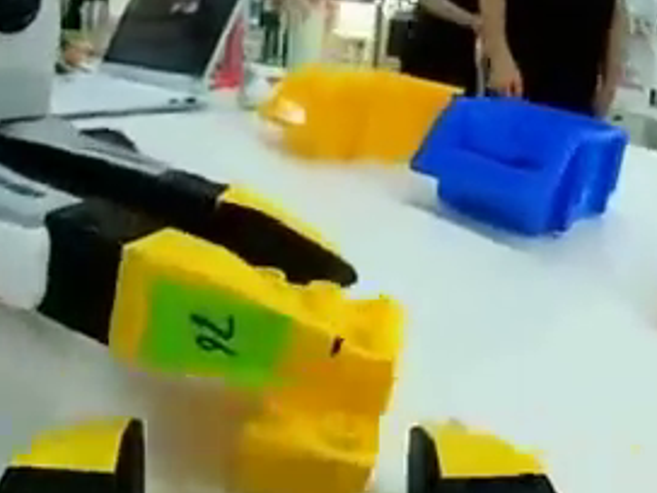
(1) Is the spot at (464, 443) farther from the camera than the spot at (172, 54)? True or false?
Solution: false
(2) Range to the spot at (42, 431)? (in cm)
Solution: 12.6 centimetres
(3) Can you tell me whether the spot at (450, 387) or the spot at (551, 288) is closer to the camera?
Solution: the spot at (450, 387)
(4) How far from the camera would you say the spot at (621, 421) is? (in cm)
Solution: 16.2 centimetres
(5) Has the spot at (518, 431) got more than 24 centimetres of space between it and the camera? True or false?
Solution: false
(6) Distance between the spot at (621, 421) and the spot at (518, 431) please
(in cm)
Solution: 4.7 centimetres
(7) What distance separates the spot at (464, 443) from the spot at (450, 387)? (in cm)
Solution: 8.2 centimetres
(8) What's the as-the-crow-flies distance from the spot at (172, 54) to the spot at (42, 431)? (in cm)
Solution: 67.0 centimetres
